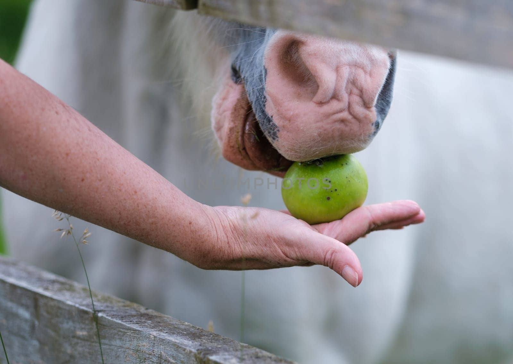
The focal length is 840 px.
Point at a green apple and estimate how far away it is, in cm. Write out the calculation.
Location: (324, 188)
Edges: (282, 198), (365, 178)
Apparent size = sqrt((365 - 282)^2 + (198 - 178)^2) = 85 px
True size ≈ 6.7 cm
Depth = focal length * true size / apparent size = 840 * 6.7 / 85 = 66.2 cm
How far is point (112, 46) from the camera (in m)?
0.922
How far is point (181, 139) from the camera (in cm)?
91.6
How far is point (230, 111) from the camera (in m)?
0.725
